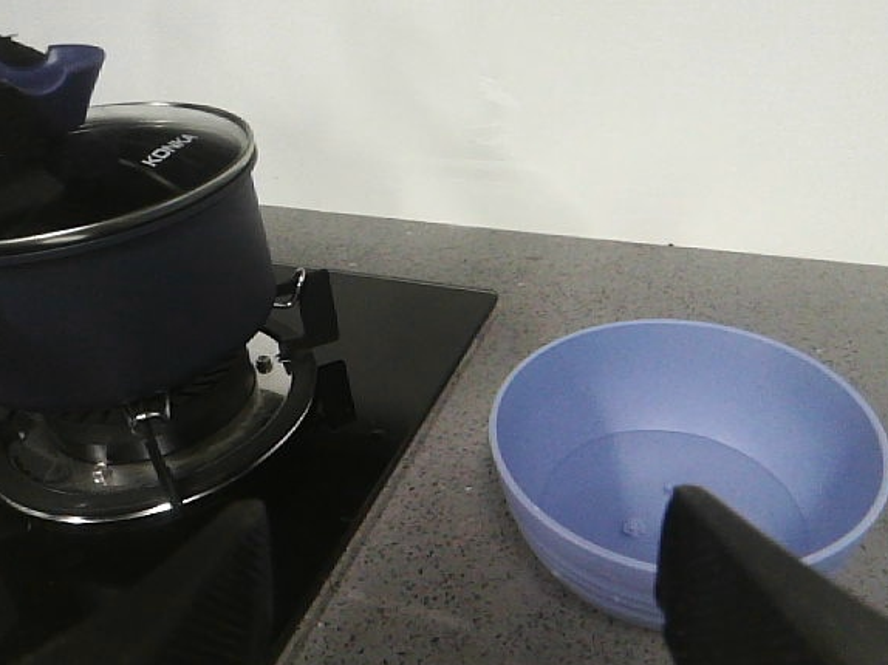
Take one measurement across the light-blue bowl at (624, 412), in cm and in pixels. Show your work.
True size ~ 14.5 cm
Opposite edges: (513, 513), (863, 399)
Apparent size = sqrt((863 - 513)**2 + (513 - 399)**2) = 368 px
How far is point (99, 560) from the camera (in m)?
0.34
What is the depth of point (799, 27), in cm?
47.7
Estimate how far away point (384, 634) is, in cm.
31.1
